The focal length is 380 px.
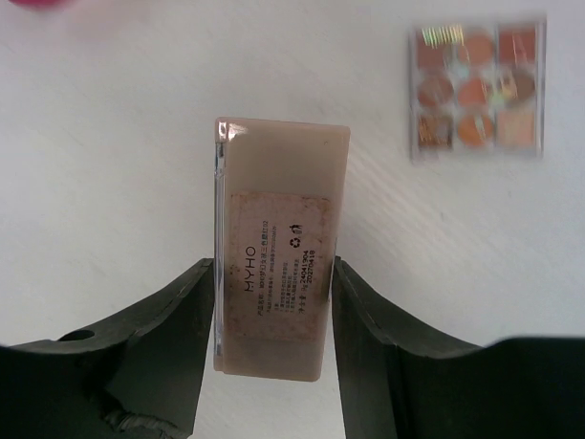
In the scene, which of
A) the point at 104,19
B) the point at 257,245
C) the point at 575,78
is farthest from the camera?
the point at 104,19

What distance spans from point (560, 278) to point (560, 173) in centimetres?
5.9

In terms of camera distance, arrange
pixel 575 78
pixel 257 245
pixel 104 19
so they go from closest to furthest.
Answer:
pixel 257 245 → pixel 575 78 → pixel 104 19

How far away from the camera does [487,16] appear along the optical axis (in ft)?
0.662

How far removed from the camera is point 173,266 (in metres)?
0.229

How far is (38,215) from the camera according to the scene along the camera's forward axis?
0.235 metres

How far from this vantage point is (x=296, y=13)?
21.2cm

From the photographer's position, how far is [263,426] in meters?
0.230

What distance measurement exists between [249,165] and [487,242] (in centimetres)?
15.1

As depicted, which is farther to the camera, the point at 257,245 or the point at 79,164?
the point at 79,164

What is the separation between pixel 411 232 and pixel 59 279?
0.724ft

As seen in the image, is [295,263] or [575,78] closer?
[295,263]

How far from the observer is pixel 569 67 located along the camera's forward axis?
200 millimetres

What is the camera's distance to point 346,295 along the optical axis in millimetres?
107

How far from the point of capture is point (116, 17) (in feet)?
0.728

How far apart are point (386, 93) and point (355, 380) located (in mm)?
167

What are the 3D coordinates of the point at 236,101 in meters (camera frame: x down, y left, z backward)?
(-0.068, 0.032, -0.218)

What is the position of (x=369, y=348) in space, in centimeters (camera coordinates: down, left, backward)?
(2.6, -1.6, -7.6)

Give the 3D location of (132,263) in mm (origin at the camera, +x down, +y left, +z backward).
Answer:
(27, 100, -231)

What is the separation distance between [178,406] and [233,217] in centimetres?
6.5

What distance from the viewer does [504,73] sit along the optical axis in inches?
7.89

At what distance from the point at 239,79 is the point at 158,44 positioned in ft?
0.175

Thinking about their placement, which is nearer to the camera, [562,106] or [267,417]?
[562,106]
